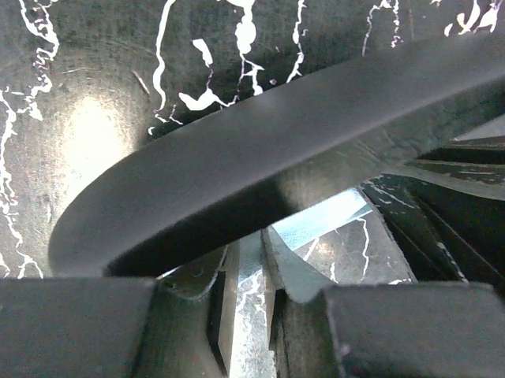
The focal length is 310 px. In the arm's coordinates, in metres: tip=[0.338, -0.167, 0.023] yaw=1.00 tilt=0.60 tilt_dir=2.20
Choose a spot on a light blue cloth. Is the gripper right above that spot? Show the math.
Light blue cloth: at (344, 208)
Where the gripper would land: (243, 220)
Offset right in the picture ≈ 0.056 m
Offset up in the picture ≈ 0.004 m
Picture right, in the arm's axes = (cos(yaw), sin(yaw)) = (cos(1.00), sin(1.00)) = (0.540, 0.841)
Picture up, in the arm's axes = (-sin(yaw), cos(yaw)) = (-0.841, 0.540)
Move = offset right × picture right + offset up × picture up = 0.056 × (0.540, 0.841) + 0.004 × (-0.841, 0.540) = (0.027, 0.049) m
Target = tip + move = (0.338, -0.167) + (0.027, 0.049) = (0.365, -0.118) m
Length of the move = √(0.027² + 0.049²) = 0.056 m
Lined up (within 0.02 m)? 0.056 ≥ 0.02, so no
